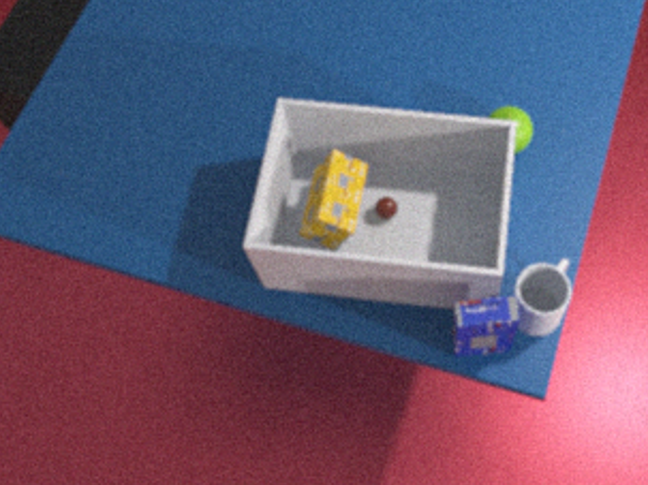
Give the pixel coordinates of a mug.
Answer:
(542, 295)

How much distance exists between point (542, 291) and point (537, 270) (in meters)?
0.09

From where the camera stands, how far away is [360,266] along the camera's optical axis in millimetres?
1218

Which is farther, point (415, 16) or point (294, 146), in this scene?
point (415, 16)

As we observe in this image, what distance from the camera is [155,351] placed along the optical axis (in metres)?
2.12

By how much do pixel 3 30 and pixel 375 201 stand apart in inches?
50.89

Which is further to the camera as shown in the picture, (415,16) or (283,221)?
(415,16)

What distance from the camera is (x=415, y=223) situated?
1391mm

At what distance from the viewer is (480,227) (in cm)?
137.3

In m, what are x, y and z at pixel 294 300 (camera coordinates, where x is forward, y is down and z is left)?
(1.366, 0.094, 0.048)

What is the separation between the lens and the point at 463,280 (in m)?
1.20

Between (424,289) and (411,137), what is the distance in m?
0.26

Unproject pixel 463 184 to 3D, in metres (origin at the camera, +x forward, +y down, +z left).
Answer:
(1.409, -0.100, -0.241)

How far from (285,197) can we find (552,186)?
0.46 m

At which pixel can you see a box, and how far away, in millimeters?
[484,325], 1155 millimeters

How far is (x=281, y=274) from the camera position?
131.0cm

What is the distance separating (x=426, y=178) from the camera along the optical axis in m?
1.42

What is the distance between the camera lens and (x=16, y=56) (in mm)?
2169
